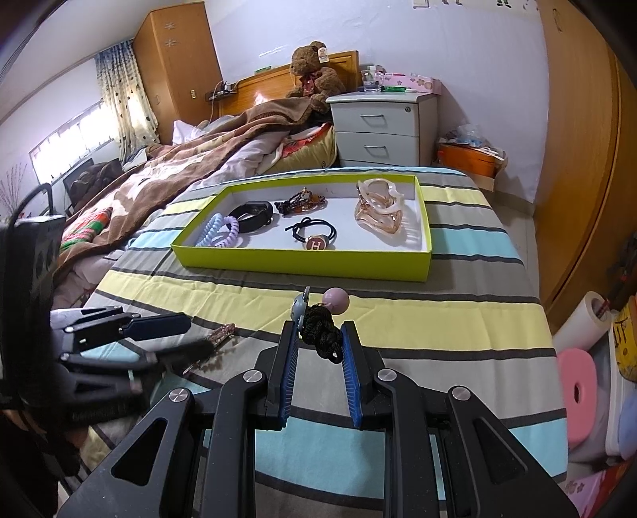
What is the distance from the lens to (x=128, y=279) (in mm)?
278

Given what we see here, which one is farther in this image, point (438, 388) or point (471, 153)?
point (471, 153)

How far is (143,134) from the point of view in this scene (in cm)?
185.8

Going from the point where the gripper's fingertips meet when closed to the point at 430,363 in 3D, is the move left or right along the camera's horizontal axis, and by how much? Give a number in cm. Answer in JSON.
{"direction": "right", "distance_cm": 7.5}

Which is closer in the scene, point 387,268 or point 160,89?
point 387,268

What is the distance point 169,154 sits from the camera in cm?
128.2

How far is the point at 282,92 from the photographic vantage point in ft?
4.59

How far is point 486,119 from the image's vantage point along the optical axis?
844 mm

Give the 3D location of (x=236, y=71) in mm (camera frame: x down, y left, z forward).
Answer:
(-1699, 695, 1533)

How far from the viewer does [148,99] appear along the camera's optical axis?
5.459ft

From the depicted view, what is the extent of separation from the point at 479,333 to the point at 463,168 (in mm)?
1076

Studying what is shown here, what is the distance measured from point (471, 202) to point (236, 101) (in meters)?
2.12

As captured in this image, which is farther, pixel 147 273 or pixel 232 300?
pixel 147 273

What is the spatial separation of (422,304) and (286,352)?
0.421 ft

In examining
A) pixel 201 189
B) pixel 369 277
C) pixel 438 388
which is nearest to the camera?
pixel 438 388

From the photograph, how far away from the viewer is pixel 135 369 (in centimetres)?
9.9

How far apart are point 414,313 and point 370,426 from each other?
124 millimetres

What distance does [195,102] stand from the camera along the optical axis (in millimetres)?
1617

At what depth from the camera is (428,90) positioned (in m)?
0.82

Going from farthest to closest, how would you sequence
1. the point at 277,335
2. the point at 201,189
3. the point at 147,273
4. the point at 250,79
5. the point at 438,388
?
1. the point at 250,79
2. the point at 201,189
3. the point at 147,273
4. the point at 277,335
5. the point at 438,388

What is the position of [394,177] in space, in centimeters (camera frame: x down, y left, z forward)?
(-11.2, -9.6, 28.0)

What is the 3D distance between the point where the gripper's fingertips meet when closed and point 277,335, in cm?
6.4

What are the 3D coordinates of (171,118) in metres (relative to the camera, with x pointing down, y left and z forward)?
(-1.357, 1.321, 1.634)

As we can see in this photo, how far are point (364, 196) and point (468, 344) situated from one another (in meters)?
0.17

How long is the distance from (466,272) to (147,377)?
9.89 inches

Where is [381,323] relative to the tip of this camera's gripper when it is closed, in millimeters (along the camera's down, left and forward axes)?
(5, -47, 45)

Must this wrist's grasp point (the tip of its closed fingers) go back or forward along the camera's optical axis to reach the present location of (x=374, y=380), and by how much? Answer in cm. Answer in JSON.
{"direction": "back", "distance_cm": 5.4}
